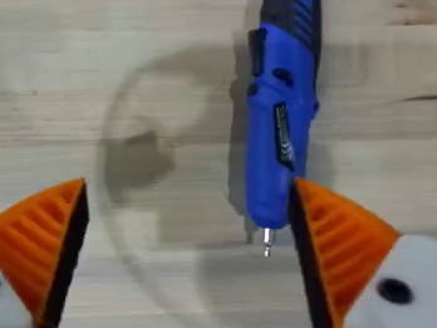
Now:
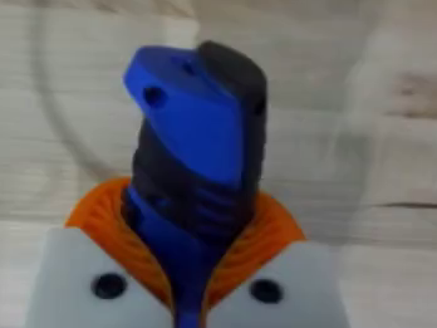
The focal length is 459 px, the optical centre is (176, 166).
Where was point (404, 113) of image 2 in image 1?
[403, 22]
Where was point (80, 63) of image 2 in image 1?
[165, 6]
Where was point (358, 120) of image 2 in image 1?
[370, 30]
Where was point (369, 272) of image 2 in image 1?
[408, 165]
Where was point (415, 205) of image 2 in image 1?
[430, 98]
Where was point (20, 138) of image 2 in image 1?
[120, 71]
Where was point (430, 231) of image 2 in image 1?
out of view
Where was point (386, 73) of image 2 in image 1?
out of view
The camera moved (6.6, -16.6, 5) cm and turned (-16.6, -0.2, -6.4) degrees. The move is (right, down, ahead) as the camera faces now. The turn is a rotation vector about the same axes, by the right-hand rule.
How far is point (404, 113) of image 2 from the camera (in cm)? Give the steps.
In image 1: (403, 22)
Lens distortion: small
Without the rotation = (403, 22) rotated by (16.6, 0.2, 6.4) degrees = (462, -111)
Disparity in y = -111 - 113 = -224 px
Pixels from centre = -111 - 166 = -277 px
Depth = (focal length * move down - pixels from centre * move ahead) / disparity = (459 * (-16.6) - (-277) * 5) / (-224) = (-7619.4 - (-1385)) / (-224) = -6234.4 / (-224) = 27.8 cm
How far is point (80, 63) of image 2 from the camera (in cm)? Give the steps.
In image 1: (165, 6)
Lens distortion: small
Without the rotation = (165, 6) rotated by (16.6, 0.2, 6.4) degrees = (194, -165)
Disparity in y = -165 - 63 = -228 px
Pixels from centre = -165 - 166 = -331 px
Depth = (focal length * move down - pixels from centre * move ahead) / disparity = (459 * (-16.6) - (-331) * 5) / (-228) = (-7619.4 - (-1655)) / (-228) = -5964.4 / (-228) = 26.2 cm
